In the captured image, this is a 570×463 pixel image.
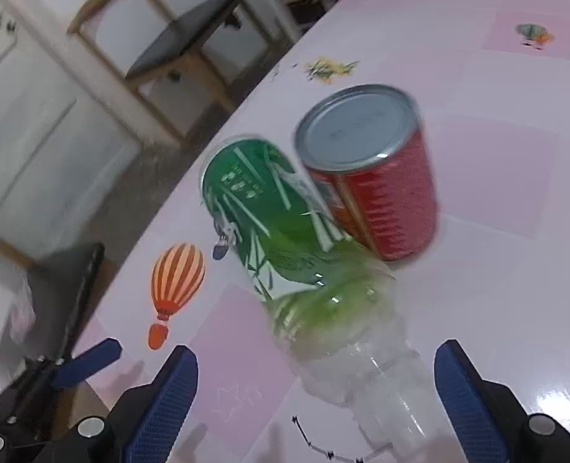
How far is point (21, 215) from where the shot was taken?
1343 mm

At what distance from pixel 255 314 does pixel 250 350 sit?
27 millimetres

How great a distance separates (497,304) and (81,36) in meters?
1.310

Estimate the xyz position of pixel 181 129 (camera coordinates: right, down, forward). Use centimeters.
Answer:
(-41.6, -40.7, 144.7)

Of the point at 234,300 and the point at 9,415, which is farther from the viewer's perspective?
the point at 234,300

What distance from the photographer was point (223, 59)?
1.509 metres

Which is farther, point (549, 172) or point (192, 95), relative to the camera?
point (192, 95)

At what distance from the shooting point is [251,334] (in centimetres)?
25.9

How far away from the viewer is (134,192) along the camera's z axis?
1465 mm

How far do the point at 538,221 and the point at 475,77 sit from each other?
6.45 inches

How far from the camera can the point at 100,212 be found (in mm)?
1550

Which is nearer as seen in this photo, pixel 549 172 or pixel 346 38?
pixel 549 172

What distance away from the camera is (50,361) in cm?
23.8

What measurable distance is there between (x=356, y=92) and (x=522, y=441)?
0.186 meters

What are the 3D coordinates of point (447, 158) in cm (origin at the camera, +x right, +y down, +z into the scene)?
(11.9, -5.6, 26.1)

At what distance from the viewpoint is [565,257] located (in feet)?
0.587

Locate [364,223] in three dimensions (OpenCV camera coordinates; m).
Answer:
(0.043, -0.004, 0.202)

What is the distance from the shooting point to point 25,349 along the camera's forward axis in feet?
1.673

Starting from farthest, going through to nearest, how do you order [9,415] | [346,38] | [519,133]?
1. [346,38]
2. [519,133]
3. [9,415]

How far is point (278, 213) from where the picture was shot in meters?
0.218

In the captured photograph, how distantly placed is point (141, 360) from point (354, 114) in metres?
0.256

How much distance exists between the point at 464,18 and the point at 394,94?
282 millimetres

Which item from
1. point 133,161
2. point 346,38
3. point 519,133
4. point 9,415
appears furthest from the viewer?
point 133,161
